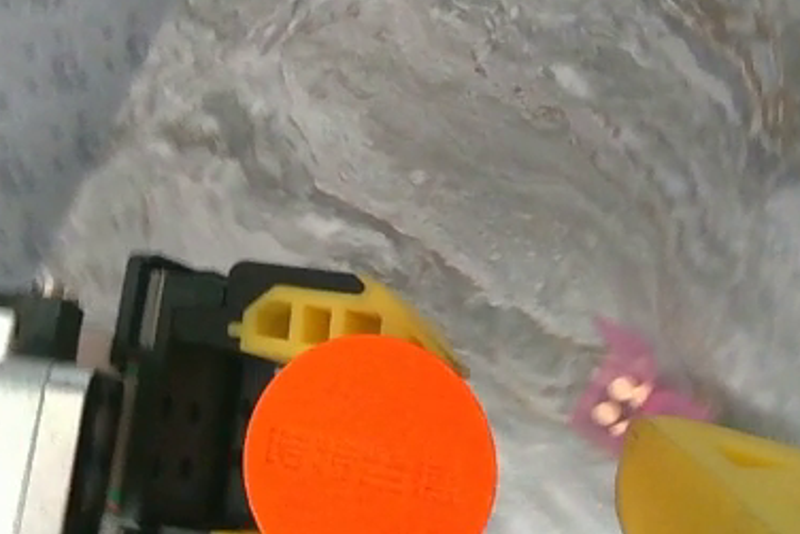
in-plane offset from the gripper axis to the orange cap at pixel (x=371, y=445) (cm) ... right 2 and down 5
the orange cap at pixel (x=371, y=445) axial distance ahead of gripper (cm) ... 5
